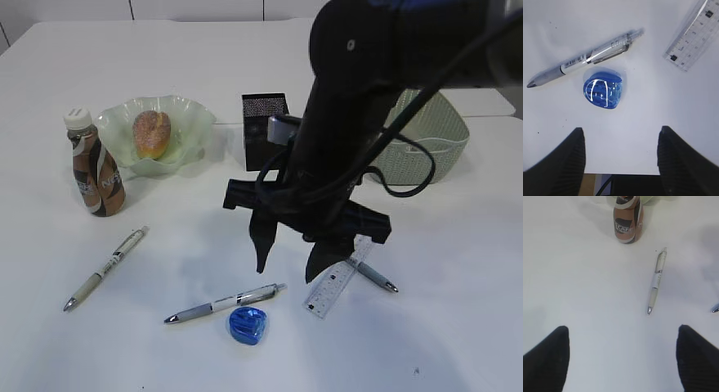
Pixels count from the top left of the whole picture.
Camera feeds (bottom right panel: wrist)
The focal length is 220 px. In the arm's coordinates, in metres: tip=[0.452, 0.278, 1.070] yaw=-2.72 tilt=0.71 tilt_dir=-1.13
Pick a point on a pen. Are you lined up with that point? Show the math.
Pen: pixel (656, 282)
Spot straight below the gripper: (622, 355)
Offset right in the image ≈ 0.066 m
Offset up in the image ≈ 0.136 m
Image right, in the arm's axes = (cos(yaw), sin(yaw)) = (cos(-2.72), sin(-2.72)) = (-0.912, -0.409)
Image up, in the arm's axes = (-sin(yaw), cos(yaw)) = (0.409, -0.912)
Move = offset right * image right + offset up * image up = 0.066 * (-0.912, -0.409) + 0.136 * (0.409, -0.912) = (-0.005, -0.151) m
Target = tip + move = (0.452, 0.278) + (-0.005, -0.151) = (0.447, 0.127) m
Length of the move = sqrt((-0.005)^2 + (-0.151)^2) = 0.151 m
Lined up (within 0.02 m)? 0.151 >= 0.02, so no
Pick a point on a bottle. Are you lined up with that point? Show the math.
Bottle: pixel (627, 219)
Spot straight below the gripper: (622, 355)
Offset right in the image ≈ 0.008 m
Offset up in the image ≈ 0.225 m
Image right, in the arm's axes = (cos(yaw), sin(yaw)) = (cos(-2.72), sin(-2.72)) = (-0.912, -0.409)
Image up, in the arm's axes = (-sin(yaw), cos(yaw)) = (0.409, -0.912)
Move = offset right * image right + offset up * image up = 0.008 * (-0.912, -0.409) + 0.225 * (0.409, -0.912) = (0.085, -0.208) m
Target = tip + move = (0.452, 0.278) + (0.085, -0.208) = (0.537, 0.070) m
Length of the move = sqrt(0.085^2 + (-0.208)^2) = 0.225 m
Lined up (within 0.02 m)? 0.225 >= 0.02, so no
